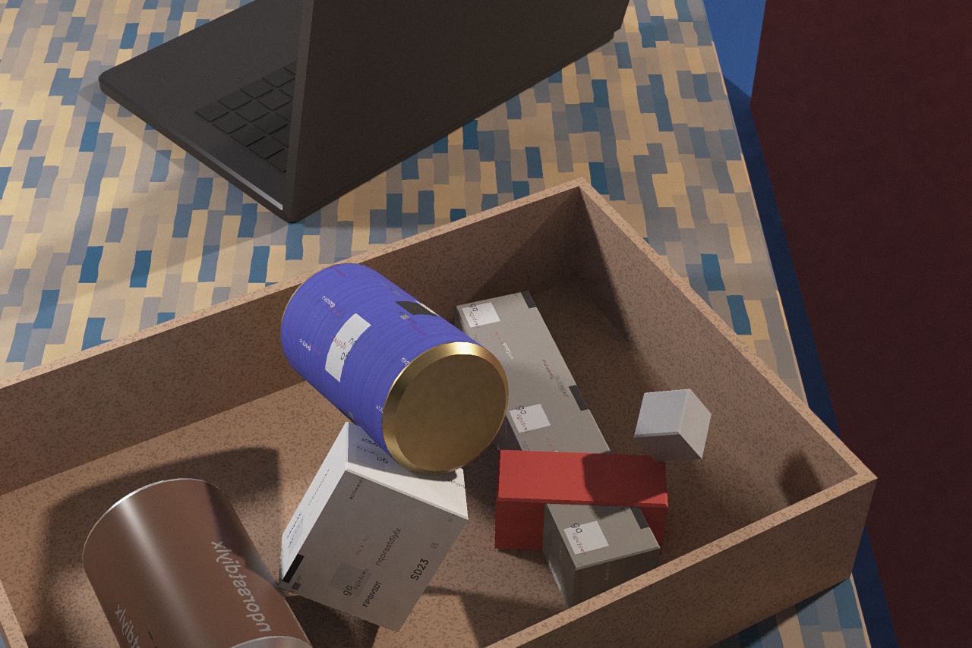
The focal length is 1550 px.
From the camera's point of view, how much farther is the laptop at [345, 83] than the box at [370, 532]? 20.1 cm
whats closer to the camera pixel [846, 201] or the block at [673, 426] the block at [673, 426]
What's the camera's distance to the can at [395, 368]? 69.1 cm
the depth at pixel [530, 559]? 77.4 cm
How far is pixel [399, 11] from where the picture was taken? 89.0 cm
